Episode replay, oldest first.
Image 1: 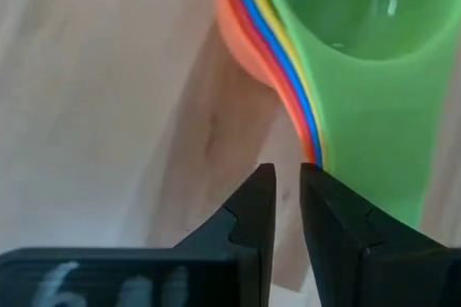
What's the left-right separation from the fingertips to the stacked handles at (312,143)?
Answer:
The left/right gap between the gripper fingers and the stacked handles at (312,143) measures 0.6 cm right.
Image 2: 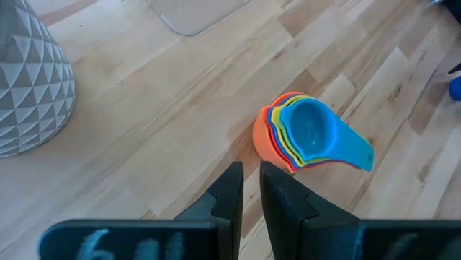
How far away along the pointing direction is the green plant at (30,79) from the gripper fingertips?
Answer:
Only counting the approach direction, the green plant at (30,79) is forward of the fingertip plane by 5.2 cm.
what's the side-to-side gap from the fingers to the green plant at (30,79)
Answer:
Compared with the fingertips, the green plant at (30,79) sits off to the side by 13.9 cm left.
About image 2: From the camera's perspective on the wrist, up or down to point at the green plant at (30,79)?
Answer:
To point straight at the green plant at (30,79), the robot's hand shifts in its camera picture up.
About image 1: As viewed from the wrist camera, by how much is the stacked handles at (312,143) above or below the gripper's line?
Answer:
In gripper coordinates, the vertical delta from the gripper's pointing axis to the stacked handles at (312,143) is 1.4 cm up.
